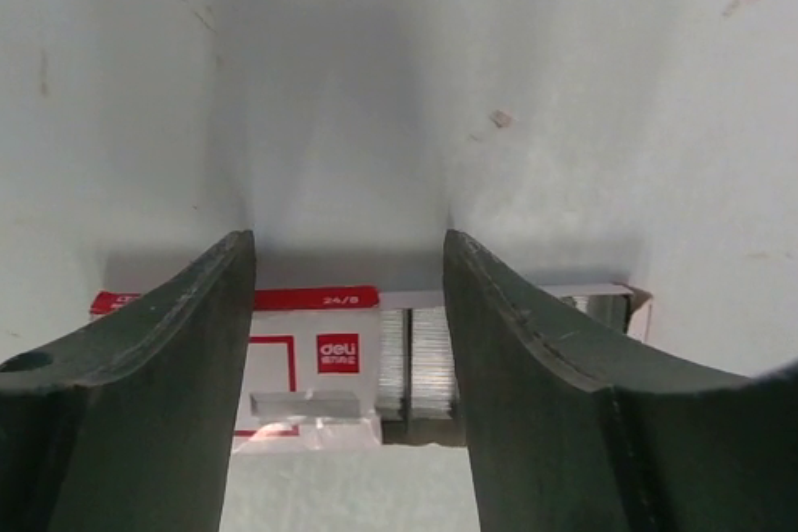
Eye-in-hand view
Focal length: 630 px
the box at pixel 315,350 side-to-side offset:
0.8 cm left.
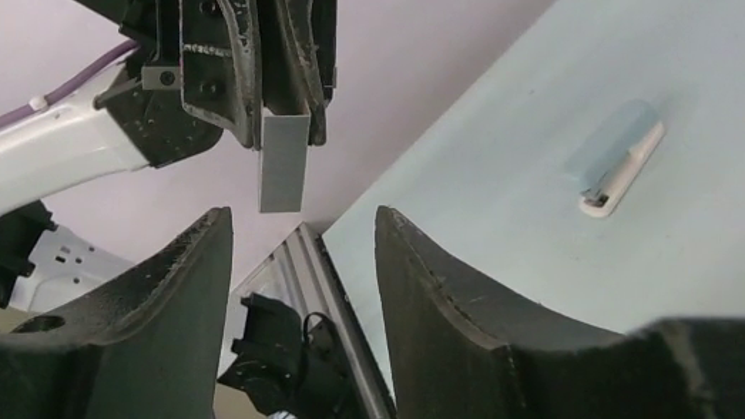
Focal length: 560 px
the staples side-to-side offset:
0.6 cm left.
